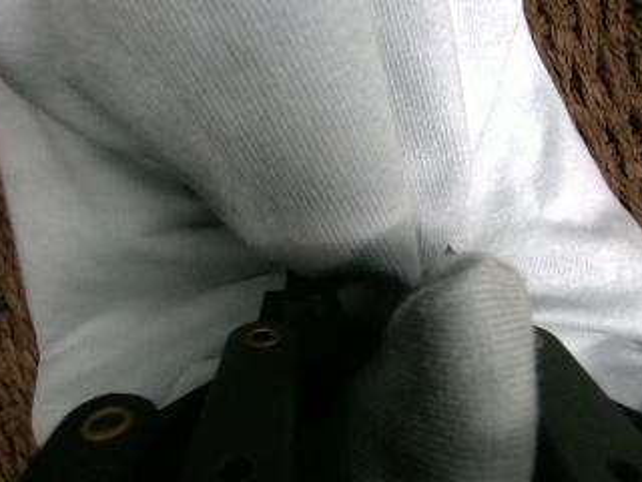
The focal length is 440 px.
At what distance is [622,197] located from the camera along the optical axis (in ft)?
0.497

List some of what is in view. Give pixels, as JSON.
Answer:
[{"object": "ribbed cloth", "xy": [305, 159]}]

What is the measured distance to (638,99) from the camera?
15.3 centimetres

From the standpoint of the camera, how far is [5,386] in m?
0.110

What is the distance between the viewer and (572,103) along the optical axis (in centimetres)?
14.7

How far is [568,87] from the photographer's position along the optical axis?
5.75 inches

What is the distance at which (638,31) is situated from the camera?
6.02 inches

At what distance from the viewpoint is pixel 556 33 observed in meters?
0.146

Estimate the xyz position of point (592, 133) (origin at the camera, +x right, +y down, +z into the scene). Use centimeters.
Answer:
(9.5, -3.7, 14.9)

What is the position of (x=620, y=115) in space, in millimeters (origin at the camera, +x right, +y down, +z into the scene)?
(106, -44, 151)

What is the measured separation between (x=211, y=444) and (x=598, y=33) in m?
0.177

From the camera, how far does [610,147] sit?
0.150 m
